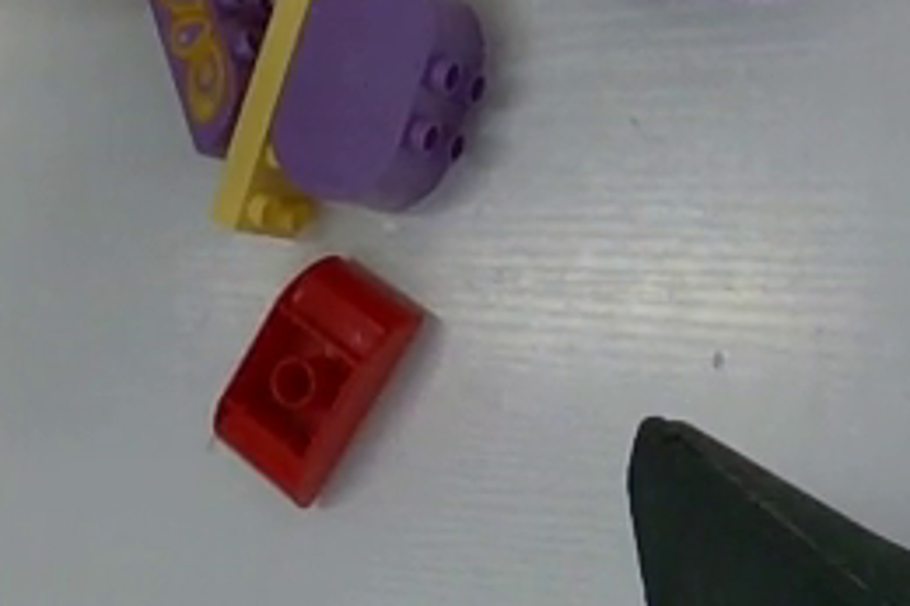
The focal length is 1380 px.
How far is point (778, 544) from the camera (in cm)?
10.5
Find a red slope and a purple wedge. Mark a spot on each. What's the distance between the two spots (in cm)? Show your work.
Red slope: pixel (316, 376), depth ≈ 36.3 cm
Purple wedge: pixel (197, 22), depth ≈ 37.6 cm
Difference across the image ≈ 10.1 cm
Depth difference = 37.6 - 36.3 = 1.3 cm
Straight-line distance = √(difference across the image² + depth difference²) = √(10.1² + 1.3²) = 10.2 cm
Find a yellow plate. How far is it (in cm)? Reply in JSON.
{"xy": [274, 57], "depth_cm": 36.3}
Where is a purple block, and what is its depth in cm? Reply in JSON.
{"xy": [386, 85], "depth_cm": 34.6}
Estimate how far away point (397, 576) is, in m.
0.37
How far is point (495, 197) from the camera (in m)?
0.36
